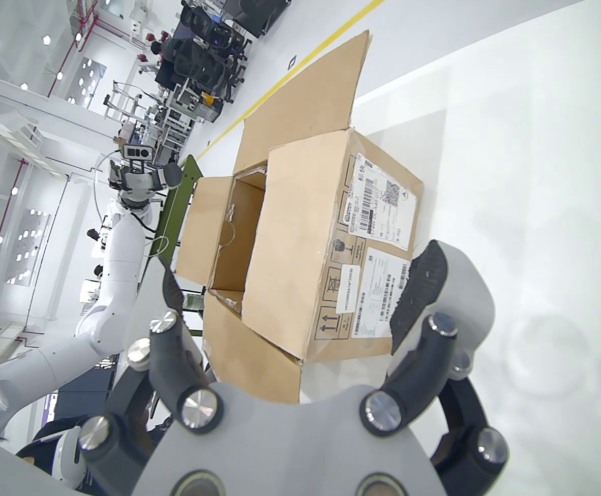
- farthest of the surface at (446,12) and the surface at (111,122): The surface at (111,122).
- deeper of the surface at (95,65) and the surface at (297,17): The surface at (95,65).
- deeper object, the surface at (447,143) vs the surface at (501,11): The surface at (501,11).
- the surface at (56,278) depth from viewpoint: 4.76 m.
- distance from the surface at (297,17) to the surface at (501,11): 2.41 m.
